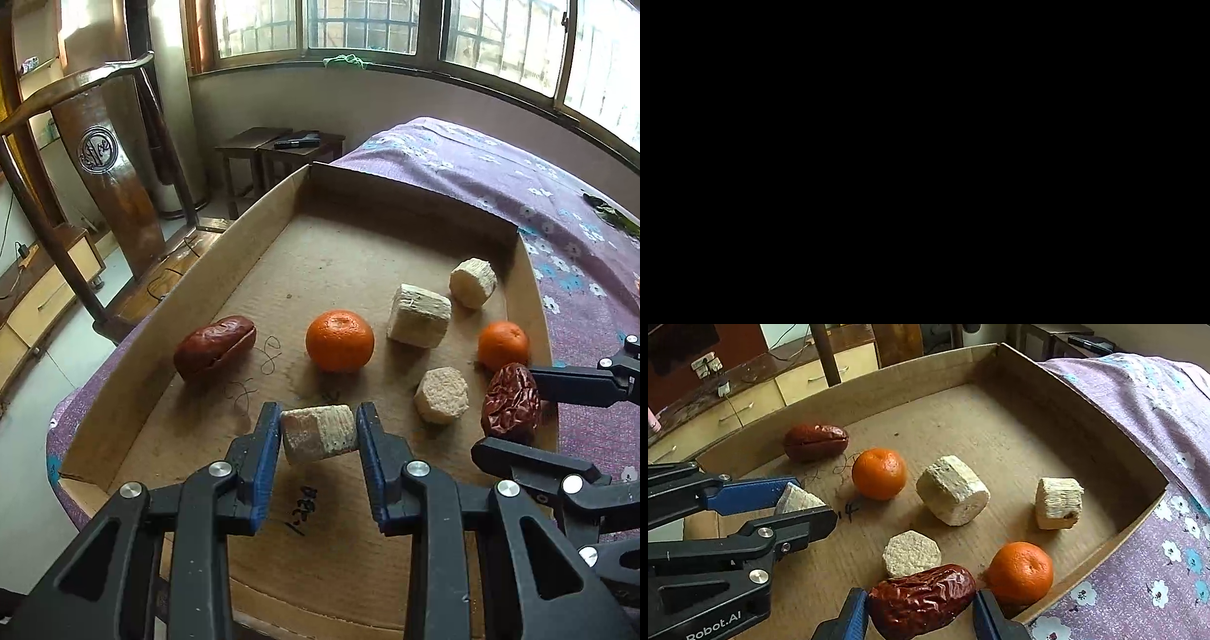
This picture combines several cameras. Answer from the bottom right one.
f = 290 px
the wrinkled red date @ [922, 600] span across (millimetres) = 23
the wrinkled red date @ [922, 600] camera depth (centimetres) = 10.6
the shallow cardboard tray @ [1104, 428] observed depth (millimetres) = 188
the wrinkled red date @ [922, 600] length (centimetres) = 4.3
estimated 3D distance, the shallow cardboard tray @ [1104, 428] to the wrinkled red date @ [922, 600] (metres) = 0.194
